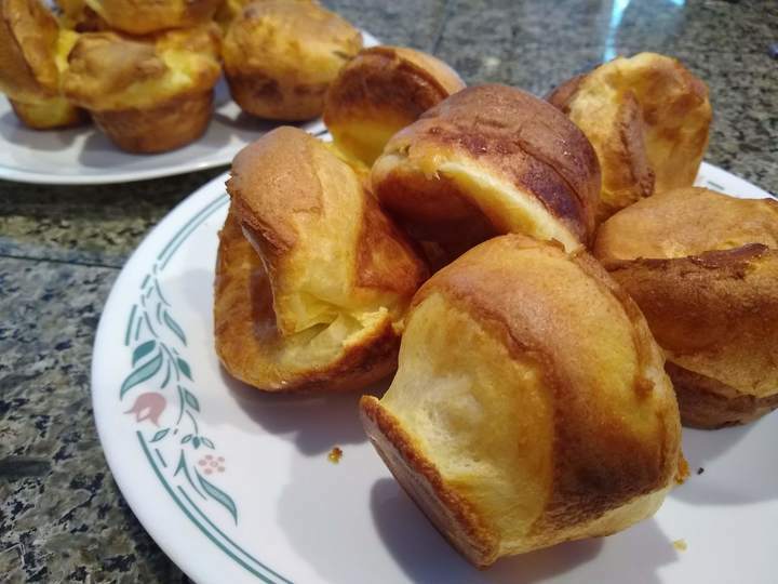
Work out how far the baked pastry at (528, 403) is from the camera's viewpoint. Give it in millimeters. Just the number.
239
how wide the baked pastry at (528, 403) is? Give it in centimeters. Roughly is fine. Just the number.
7
